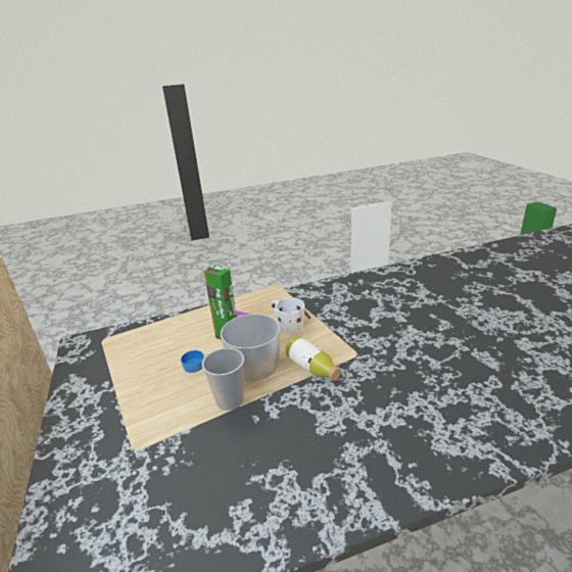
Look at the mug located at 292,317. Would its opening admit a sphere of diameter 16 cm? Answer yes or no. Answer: no
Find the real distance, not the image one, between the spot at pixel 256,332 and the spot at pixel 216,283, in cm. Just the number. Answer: 16
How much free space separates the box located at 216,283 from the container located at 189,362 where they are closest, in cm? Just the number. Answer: 9
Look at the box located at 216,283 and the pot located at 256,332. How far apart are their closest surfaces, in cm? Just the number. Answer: 4
